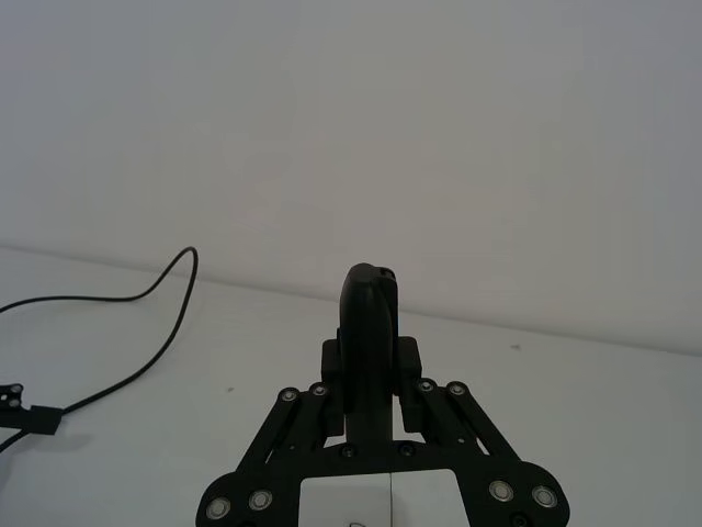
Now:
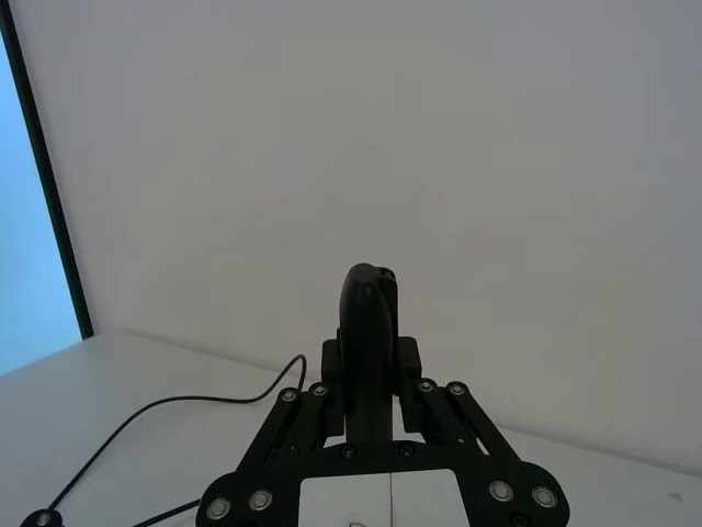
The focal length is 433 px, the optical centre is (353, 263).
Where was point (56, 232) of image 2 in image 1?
out of view
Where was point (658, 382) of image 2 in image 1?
[518, 255]
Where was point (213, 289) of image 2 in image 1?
[83, 185]
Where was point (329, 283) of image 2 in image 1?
[216, 173]
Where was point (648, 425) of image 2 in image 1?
[509, 295]
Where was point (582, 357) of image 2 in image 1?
[458, 237]
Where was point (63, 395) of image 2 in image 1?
out of view
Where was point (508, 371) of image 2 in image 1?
[393, 255]
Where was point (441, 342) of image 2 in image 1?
[331, 230]
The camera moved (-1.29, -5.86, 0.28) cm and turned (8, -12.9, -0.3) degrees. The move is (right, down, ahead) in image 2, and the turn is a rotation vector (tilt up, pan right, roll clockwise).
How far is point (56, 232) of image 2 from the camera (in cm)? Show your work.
In image 1: out of view, so can't triangulate
Estimated depth ≈ 78.2 cm
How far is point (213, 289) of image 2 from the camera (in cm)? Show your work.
In image 1: (83, 185)
Lens distortion: small
Without the rotation = (83, 185) rotated by (-8, 12.9, 0.3) degrees = (207, 250)
Disparity in y = 250 - 289 = -39 px
Pixels from centre = 250 - 263 = -13 px
Depth = (focal length × move down - pixels from centre × move ahead) / disparity = (433 × (-5.86) - (-13) × 0.28) / (-39) = (-2537.38 - (-3.64)) / (-39) = -2533.74 / (-39) = 65.0 cm
